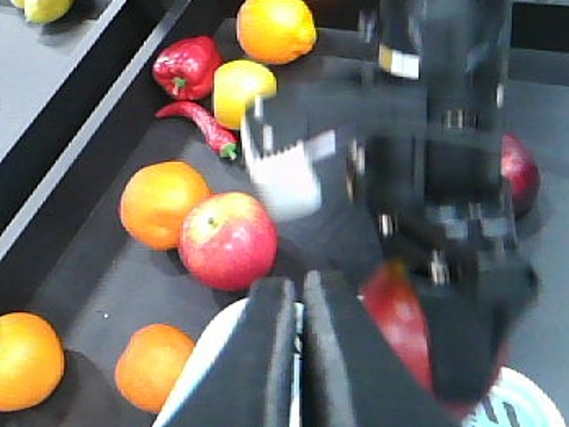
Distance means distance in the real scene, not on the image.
Q: What distance is there between pixel (103, 303) and pixel (185, 287)? Round it.
A: Measured point to point, pixel (103, 303) and pixel (185, 287) are 10 cm apart.
Q: depth from camera for pixel (185, 287)
Round it.
A: In this image, the depth of pixel (185, 287) is roughly 84 cm.
Q: Need the closer of pixel (208, 148) and pixel (497, 238) to the camera.
A: Comparing pixel (208, 148) with pixel (497, 238), the nearer to the camera is pixel (497, 238).
Q: How far is pixel (103, 303) beyond pixel (226, 411) as seen from the camera? Round it.
A: The front-to-back separation from pixel (226, 411) back to pixel (103, 303) is 79 cm.
Q: Find the depth of pixel (69, 249). Round it.
A: Relative to the camera, pixel (69, 249) sits at a depth of 92 cm.
Q: Between pixel (226, 411) and pixel (139, 64), what's the distance? Round it.
A: Straight-line distance, pixel (226, 411) to pixel (139, 64): 91 cm.
